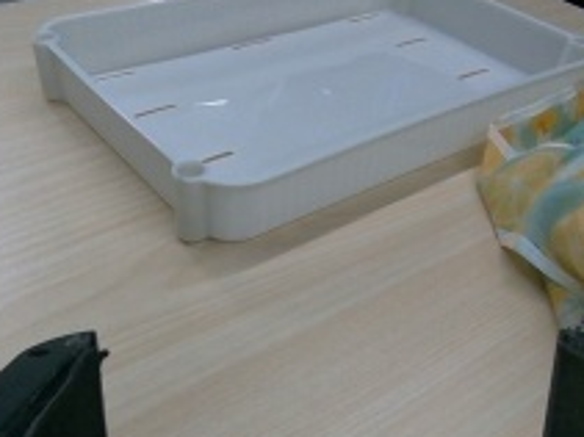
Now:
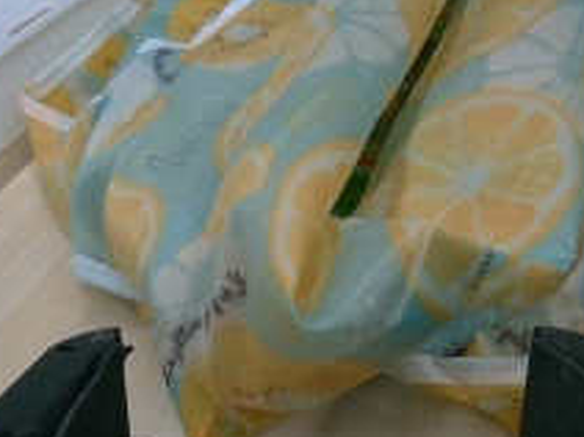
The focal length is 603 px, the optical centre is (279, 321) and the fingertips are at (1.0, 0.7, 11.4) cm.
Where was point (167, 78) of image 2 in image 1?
out of view
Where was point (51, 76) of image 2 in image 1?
[509, 118]
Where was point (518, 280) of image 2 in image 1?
out of view
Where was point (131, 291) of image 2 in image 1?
[554, 273]
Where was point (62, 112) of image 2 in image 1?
[508, 144]
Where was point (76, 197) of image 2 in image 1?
[540, 203]
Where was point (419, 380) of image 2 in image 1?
out of view
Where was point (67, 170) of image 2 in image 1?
[524, 183]
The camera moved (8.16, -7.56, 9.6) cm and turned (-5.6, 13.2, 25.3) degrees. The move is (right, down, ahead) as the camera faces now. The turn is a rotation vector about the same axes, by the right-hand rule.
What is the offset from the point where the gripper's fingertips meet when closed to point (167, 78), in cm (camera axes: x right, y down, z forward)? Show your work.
In image 1: out of view, so can't triangulate
Depth by eye ≈ 19.5 cm
Right of the camera = (x - centre x) * depth / focal length = (167 - 279) * 19.5 / 603 = -3.6 cm
Down from the camera = (y - centre y) * depth / focal length = (78 - 321) * 19.5 / 603 = -7.9 cm
From the fingertips = (right, down, depth) - fingertips = (-3.6, -7.9, 19.5) - (1.0, 0.7, 11.4) = (-4.6, -8.6, 8.1) cm
Between the fingers? no
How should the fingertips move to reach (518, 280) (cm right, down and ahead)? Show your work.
In image 1: out of view, so can't triangulate
Depth by eye ≈ 13.3 cm
Right of the camera = (x - centre x) * depth / focal length = (518 - 279) * 13.3 / 603 = 5.3 cm
Down from the camera = (y - centre y) * depth / focal length = (280 - 321) * 13.3 / 603 = -0.9 cm
From the fingertips = (right, down, depth) - fingertips = (5.3, -0.9, 13.3) - (1.0, 0.7, 11.4) = (4.3, -1.6, 1.9) cm
Between the fingers? no
